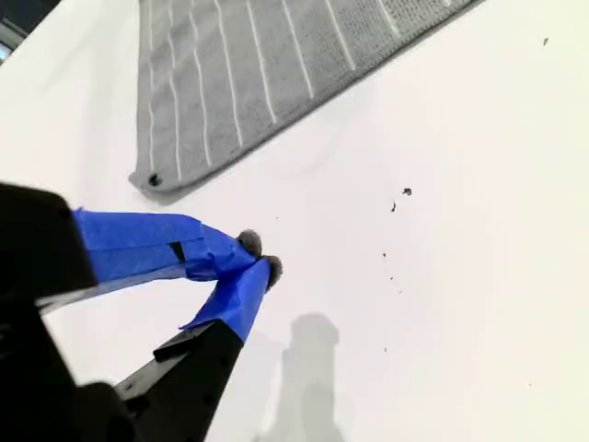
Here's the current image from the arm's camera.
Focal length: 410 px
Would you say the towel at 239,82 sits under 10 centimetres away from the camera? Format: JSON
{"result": false}
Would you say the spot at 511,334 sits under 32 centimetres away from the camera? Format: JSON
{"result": true}
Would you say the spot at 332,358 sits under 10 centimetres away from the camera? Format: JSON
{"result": false}
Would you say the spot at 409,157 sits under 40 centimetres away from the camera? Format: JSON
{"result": true}
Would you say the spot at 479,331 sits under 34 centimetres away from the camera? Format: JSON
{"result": true}
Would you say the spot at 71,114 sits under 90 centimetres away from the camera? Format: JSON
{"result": true}
